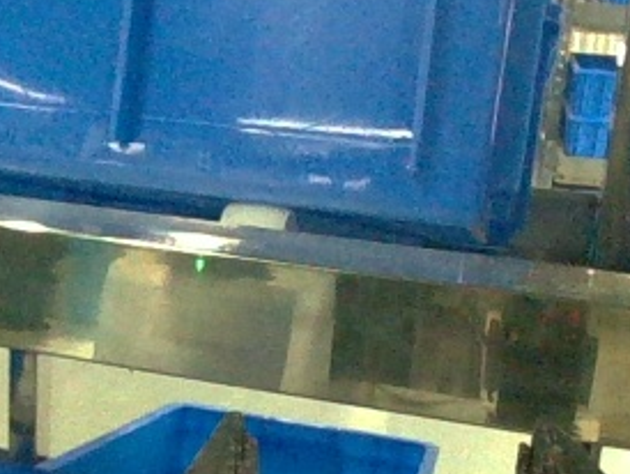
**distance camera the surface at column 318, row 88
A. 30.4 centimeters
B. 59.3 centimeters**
A.

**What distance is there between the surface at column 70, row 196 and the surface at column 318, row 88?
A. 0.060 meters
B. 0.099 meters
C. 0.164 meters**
B.

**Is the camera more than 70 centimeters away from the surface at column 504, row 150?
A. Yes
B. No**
B.

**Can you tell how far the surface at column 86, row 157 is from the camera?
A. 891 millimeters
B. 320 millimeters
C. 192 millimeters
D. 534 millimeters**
B.

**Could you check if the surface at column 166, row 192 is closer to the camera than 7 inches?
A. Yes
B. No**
B.

